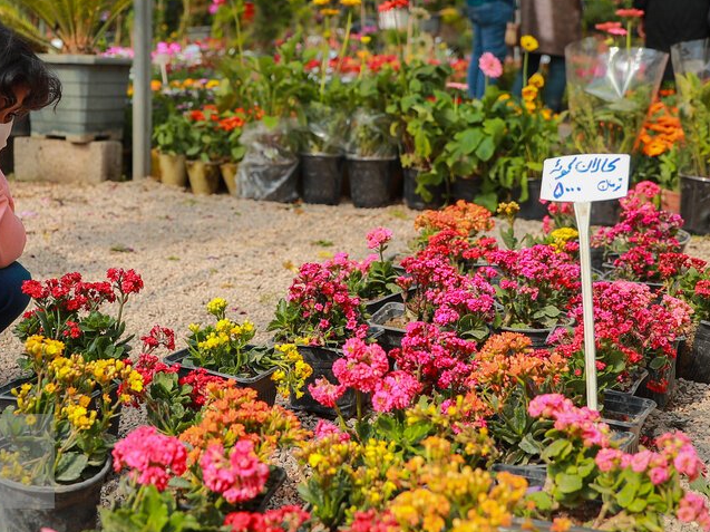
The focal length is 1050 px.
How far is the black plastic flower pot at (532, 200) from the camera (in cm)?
552.3
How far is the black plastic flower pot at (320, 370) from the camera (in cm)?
300.0
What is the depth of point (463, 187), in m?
5.674
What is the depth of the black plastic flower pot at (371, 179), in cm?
596.5
